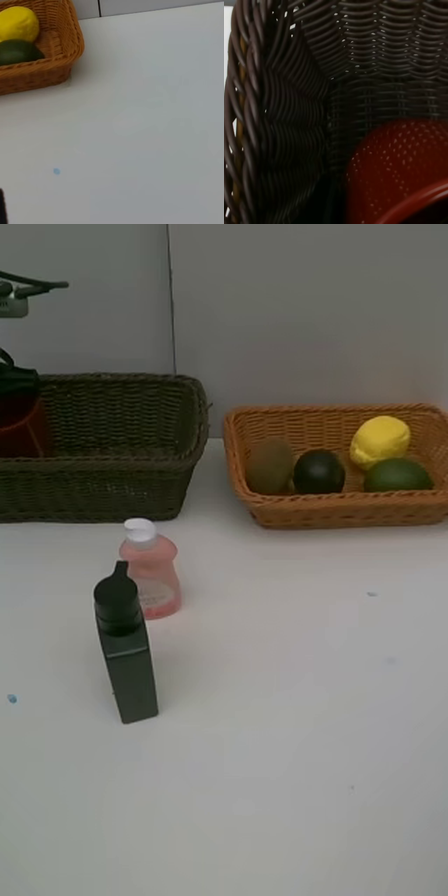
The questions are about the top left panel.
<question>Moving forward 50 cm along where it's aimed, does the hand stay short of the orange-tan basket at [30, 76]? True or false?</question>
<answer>false</answer>
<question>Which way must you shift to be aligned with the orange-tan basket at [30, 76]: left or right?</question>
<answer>left</answer>
